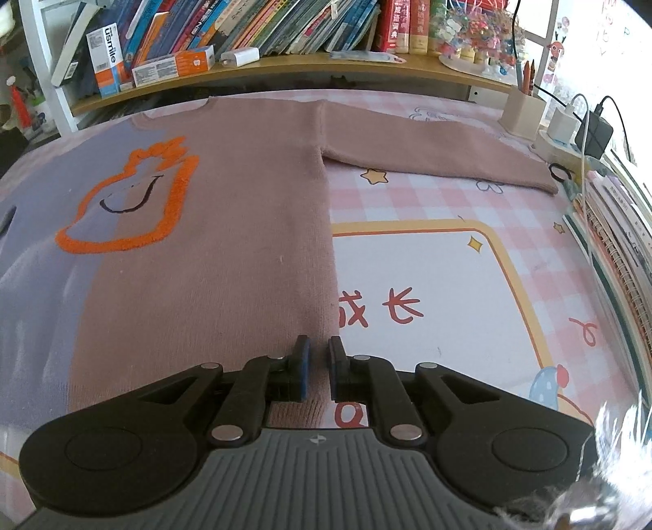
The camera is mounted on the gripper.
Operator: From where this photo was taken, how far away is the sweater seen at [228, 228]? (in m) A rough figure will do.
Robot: It's 0.22 m away.
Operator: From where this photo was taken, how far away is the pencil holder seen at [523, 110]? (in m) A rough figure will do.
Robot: It's 0.33 m away.
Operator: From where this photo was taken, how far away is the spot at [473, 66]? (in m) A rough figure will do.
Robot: It's 0.41 m away.
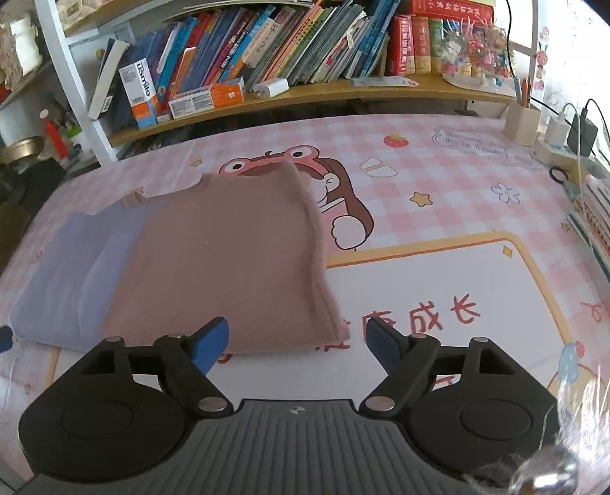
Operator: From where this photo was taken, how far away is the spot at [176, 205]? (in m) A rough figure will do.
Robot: It's 0.33 m away.
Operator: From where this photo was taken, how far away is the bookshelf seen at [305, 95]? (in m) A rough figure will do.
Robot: It's 0.45 m away.
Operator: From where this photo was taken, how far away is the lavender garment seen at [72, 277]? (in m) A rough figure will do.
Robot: It's 0.28 m away.
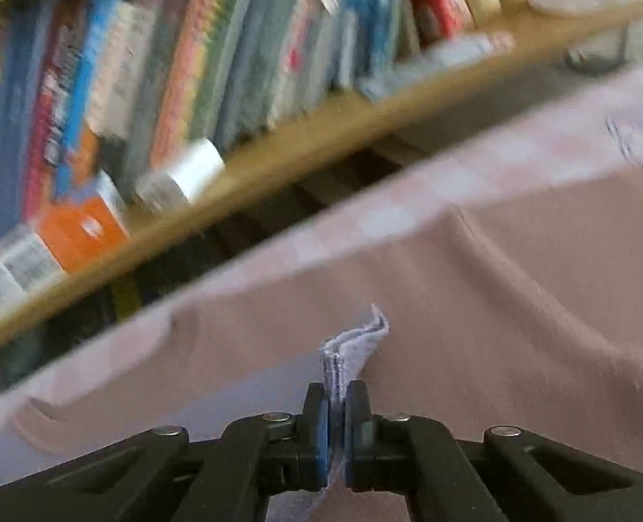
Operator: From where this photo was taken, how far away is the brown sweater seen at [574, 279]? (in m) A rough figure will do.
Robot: It's 0.20 m away.
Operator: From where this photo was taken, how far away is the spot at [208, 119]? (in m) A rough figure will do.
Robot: It's 0.38 m away.
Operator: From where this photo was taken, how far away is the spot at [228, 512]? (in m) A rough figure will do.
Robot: It's 0.07 m away.
